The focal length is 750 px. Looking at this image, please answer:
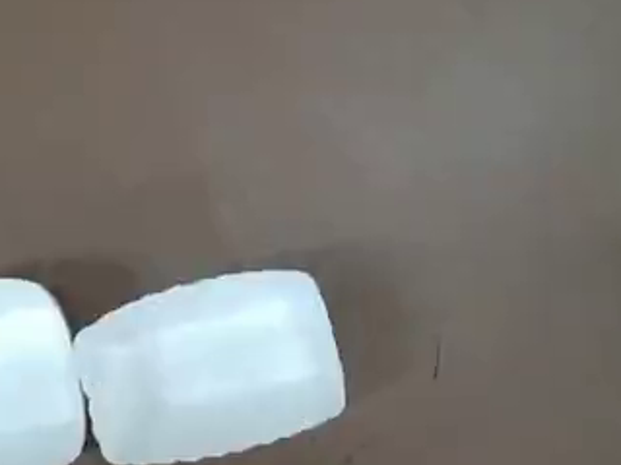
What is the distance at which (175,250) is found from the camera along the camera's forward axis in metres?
0.41

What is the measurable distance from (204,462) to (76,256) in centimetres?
13.7

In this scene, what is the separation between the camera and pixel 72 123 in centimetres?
41.1

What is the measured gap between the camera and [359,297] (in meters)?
0.41

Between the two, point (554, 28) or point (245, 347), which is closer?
point (245, 347)

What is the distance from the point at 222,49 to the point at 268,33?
2.6cm

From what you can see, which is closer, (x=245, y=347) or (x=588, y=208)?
(x=245, y=347)

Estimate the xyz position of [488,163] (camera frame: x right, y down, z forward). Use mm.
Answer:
(91, -35, 413)

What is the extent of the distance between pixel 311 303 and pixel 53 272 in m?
0.15

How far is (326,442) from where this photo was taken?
412 mm

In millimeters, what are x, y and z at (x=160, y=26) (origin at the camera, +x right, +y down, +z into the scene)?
(-82, -112, 412)

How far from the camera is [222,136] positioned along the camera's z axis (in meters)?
0.41

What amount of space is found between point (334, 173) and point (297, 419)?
5.23 inches

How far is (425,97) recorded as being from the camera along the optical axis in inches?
16.26

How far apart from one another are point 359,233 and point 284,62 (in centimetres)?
10.0

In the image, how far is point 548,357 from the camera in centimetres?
41.3

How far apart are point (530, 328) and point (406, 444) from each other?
0.298 ft

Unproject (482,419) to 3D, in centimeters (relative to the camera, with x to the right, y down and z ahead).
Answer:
(9.2, 10.2, 41.3)

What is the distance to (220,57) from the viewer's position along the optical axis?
412 millimetres

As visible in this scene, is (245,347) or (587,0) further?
(587,0)

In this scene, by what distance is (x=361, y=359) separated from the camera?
1.354 feet
